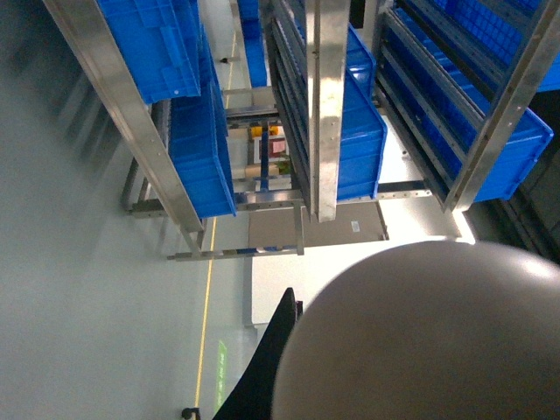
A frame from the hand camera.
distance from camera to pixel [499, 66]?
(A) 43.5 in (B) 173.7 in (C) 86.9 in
A

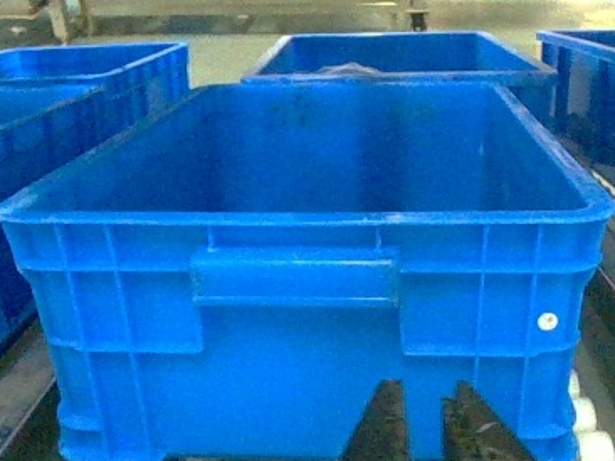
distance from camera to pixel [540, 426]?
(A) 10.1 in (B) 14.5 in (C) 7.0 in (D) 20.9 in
B

